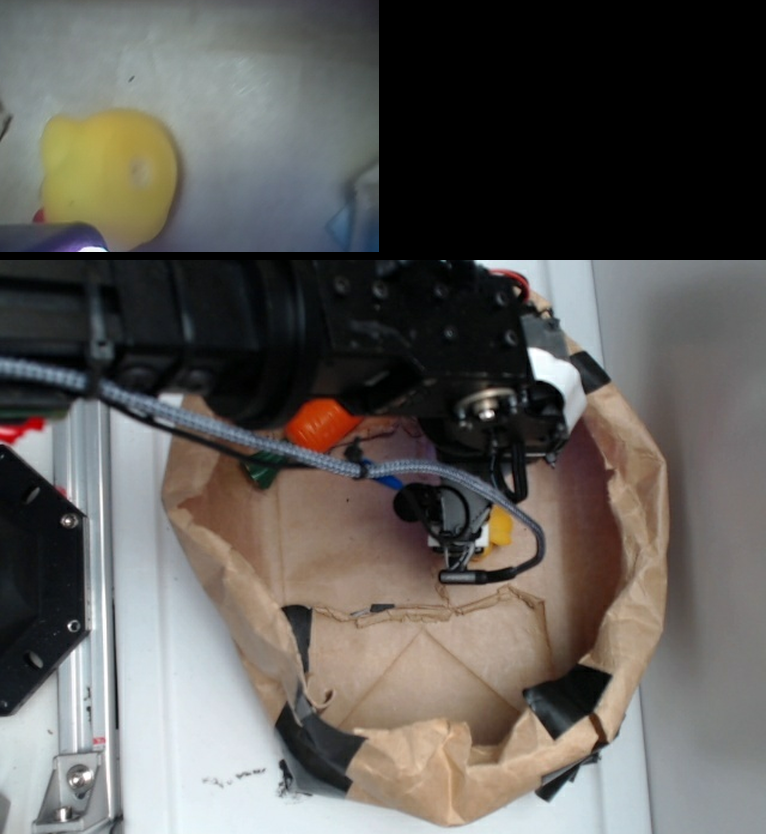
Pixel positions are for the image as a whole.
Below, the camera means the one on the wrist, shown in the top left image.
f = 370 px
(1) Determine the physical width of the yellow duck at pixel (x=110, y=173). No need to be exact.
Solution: Around 29 millimetres.
